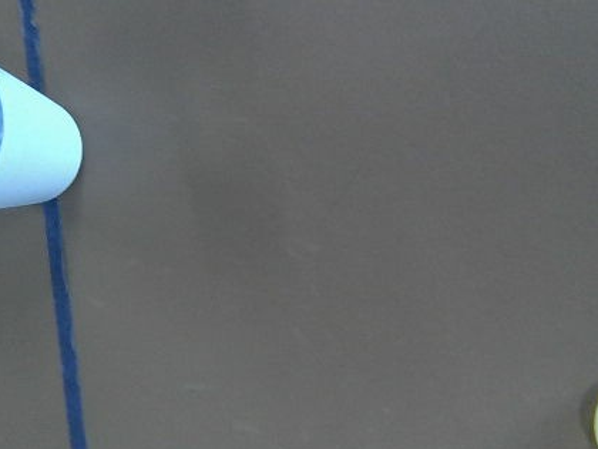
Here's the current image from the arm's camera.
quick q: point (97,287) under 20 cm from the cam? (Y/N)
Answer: N
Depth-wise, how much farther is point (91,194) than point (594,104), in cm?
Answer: Around 4.8 cm deeper.
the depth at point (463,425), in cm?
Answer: It's about 31.9 cm away.
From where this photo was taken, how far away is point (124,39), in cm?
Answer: Estimated at 35.6 cm.
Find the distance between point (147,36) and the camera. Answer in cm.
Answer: It's about 35.3 cm away.
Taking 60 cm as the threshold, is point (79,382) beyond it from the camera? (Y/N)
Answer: N
